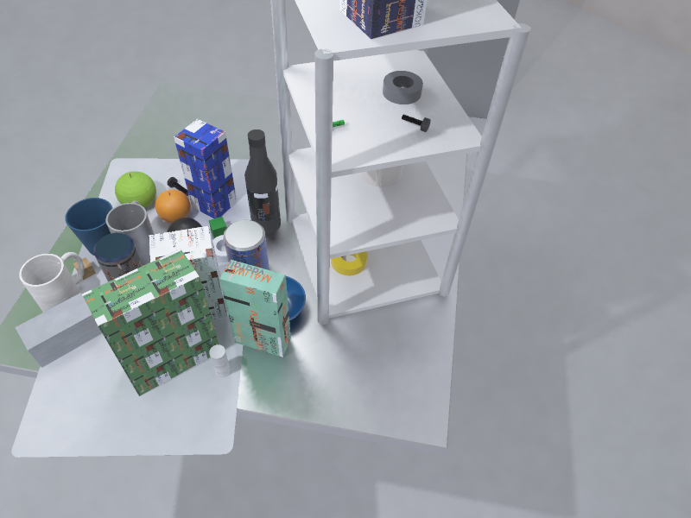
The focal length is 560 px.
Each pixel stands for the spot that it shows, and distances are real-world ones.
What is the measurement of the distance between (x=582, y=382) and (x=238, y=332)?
4.086 ft

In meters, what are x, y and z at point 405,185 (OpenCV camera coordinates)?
(0.105, -0.129, 0.987)

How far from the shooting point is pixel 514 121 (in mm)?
2562

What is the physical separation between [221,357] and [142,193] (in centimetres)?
42.6

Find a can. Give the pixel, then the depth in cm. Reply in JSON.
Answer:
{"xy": [246, 243], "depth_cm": 98.8}

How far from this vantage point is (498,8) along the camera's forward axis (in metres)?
0.684

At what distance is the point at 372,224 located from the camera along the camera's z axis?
926 mm

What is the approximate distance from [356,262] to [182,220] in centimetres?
33.9

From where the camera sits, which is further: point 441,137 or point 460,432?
point 460,432

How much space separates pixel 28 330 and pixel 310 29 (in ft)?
2.199

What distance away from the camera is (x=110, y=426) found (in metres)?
0.889

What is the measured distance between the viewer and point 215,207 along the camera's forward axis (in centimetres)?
114.0

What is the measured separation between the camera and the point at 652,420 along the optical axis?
1685 millimetres

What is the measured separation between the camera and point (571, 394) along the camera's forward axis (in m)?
1.729

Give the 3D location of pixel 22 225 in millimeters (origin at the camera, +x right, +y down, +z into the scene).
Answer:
(-1192, -123, 2077)

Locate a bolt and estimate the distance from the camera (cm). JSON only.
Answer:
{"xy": [421, 123], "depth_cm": 79.3}

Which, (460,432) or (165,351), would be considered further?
(460,432)

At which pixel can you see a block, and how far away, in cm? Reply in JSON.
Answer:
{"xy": [218, 226], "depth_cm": 111.9}

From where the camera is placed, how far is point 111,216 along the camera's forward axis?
102.9 centimetres
